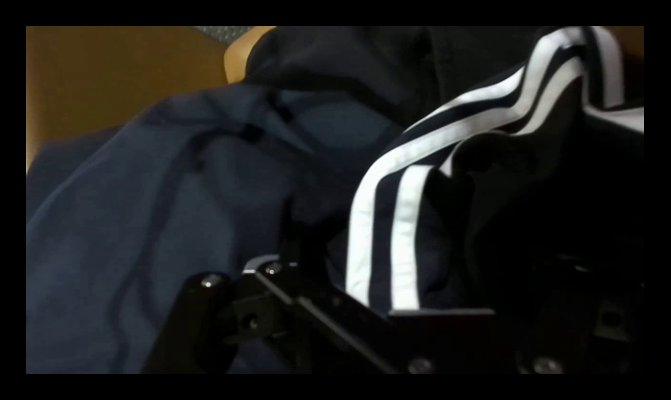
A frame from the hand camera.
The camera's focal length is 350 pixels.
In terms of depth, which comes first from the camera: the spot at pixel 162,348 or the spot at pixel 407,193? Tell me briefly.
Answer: It looks like the spot at pixel 162,348 is nearer.
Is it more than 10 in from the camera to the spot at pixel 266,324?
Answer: Nope.
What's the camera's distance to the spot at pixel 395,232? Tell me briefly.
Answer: 5.7 in or so.
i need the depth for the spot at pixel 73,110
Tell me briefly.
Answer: I'd say 11.6 in.
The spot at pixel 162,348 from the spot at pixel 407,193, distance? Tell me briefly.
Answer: Around 4.0 in.
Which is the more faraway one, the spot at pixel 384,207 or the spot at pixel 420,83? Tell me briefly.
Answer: The spot at pixel 420,83 sits farther back.
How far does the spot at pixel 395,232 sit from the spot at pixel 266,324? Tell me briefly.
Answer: That's roughly 2.5 in.
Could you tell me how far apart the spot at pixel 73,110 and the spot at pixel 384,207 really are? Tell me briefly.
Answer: Just about 11.5 in.
